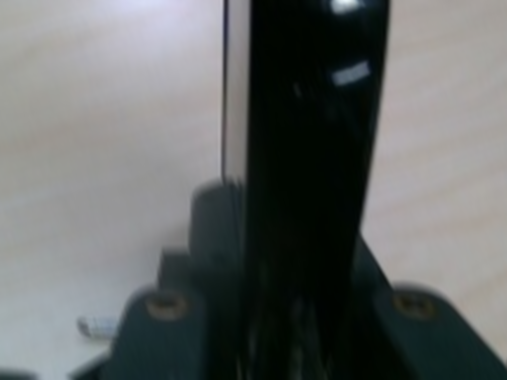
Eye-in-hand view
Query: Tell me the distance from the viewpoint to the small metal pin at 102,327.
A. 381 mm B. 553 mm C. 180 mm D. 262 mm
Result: D. 262 mm
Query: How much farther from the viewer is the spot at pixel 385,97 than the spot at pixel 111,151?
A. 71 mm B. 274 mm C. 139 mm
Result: A. 71 mm
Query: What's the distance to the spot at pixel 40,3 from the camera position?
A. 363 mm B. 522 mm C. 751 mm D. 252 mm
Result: A. 363 mm
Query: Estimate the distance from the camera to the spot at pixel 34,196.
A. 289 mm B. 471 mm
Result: A. 289 mm
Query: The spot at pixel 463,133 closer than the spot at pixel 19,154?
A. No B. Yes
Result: A. No
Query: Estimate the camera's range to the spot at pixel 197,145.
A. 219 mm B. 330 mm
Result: B. 330 mm
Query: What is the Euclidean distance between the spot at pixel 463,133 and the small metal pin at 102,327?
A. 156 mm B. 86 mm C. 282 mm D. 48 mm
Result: C. 282 mm
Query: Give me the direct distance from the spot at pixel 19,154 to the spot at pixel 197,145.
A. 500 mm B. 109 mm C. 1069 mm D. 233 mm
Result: B. 109 mm
